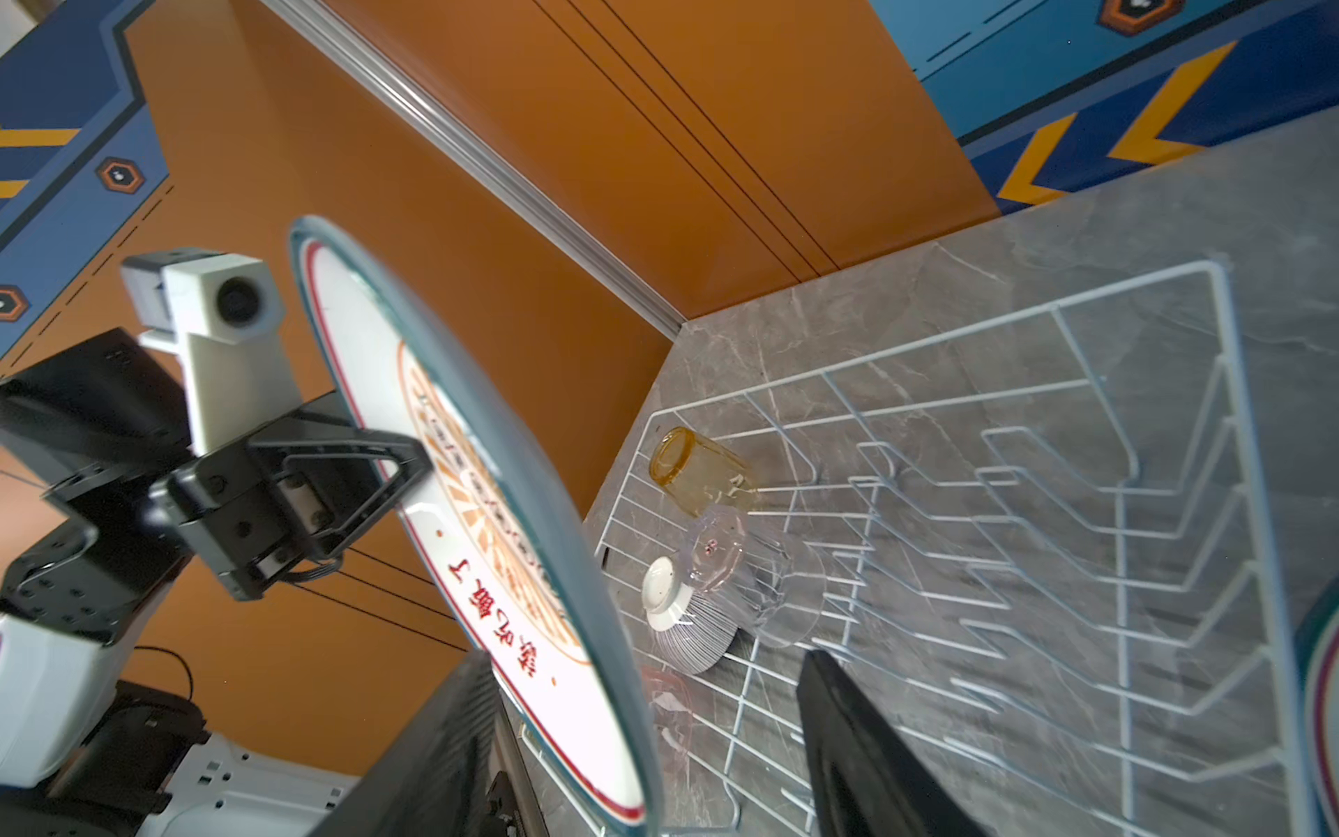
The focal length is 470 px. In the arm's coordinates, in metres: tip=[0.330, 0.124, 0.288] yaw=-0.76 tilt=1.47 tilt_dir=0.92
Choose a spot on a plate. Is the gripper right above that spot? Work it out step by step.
Plate: at (462, 503)
Where the gripper would land: below the image
Offset right in the image ≈ -0.085 m
Offset up in the image ≈ 0.088 m
Image right, in the arm's axes = (cos(yaw), sin(yaw)) = (cos(-0.76), sin(-0.76)) = (0.725, -0.689)
Image up, in the arm's axes = (-sin(yaw), cos(yaw)) = (0.689, 0.725)
Move = offset right × image right + offset up × image up = -0.085 × (0.725, -0.689) + 0.088 × (0.689, 0.725) = (-0.001, 0.122) m
New position = tip + move = (0.330, 0.124) + (-0.001, 0.122) = (0.329, 0.246) m
Distance to move = √((-0.001)² + 0.122²) = 0.122 m
Lined up (within 0.02 m)? 0.122 ≥ 0.02, so no
